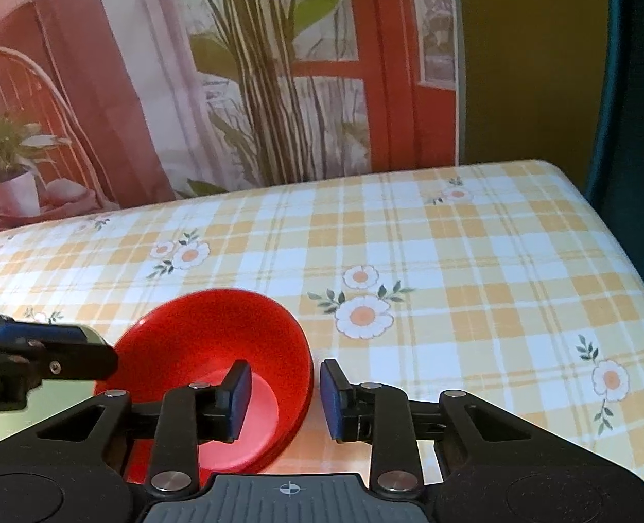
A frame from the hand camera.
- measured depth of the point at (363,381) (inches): 8.9
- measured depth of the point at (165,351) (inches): 7.0
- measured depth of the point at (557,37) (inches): 14.1
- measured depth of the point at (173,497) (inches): 1.9
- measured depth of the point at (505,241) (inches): 11.7
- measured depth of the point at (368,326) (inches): 10.1
